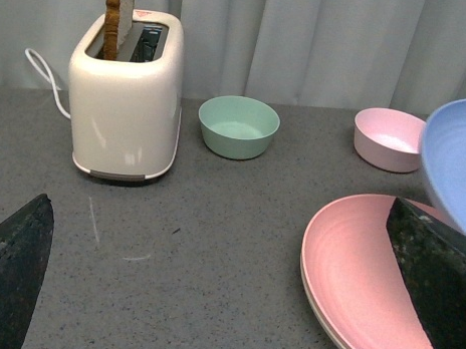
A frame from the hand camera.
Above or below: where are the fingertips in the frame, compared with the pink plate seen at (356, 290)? Above
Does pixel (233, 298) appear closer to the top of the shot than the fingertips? No
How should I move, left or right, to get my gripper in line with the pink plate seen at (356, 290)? Right
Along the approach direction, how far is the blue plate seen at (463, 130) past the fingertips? 0.269m
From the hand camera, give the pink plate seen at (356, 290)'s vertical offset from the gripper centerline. Down: 0.262m
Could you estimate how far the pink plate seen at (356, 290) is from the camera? 0.394m
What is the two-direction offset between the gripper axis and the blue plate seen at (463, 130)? Right: 0.275m, then down: 0.128m
